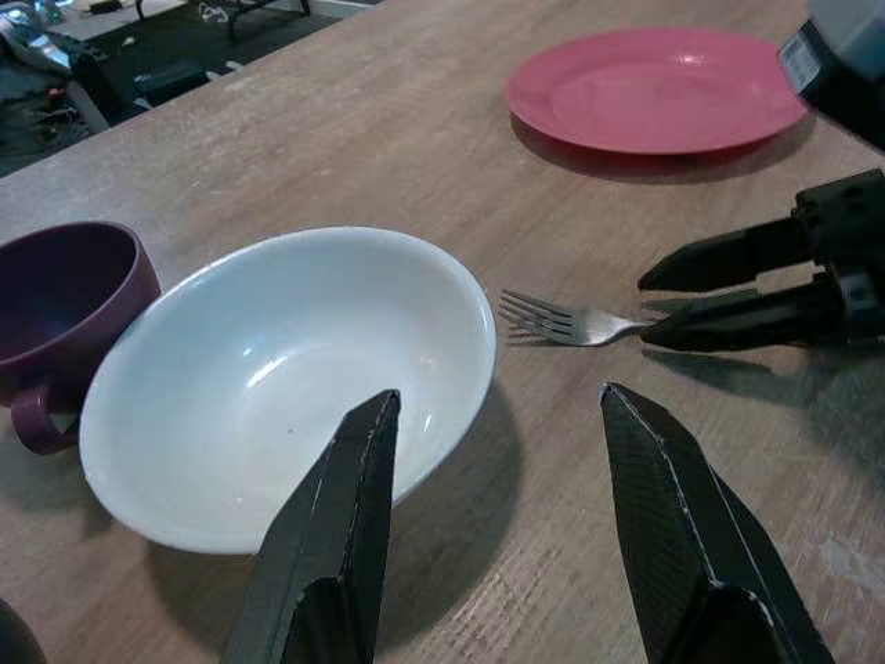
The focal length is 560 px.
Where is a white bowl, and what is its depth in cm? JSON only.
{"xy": [219, 397], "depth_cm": 24.9}
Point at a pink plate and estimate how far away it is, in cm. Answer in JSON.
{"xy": [653, 90], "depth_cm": 42.8}
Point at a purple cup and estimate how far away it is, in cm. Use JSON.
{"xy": [80, 280], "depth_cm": 28.4}
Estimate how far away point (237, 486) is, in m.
0.22
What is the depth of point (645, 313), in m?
0.27
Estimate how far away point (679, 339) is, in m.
0.24
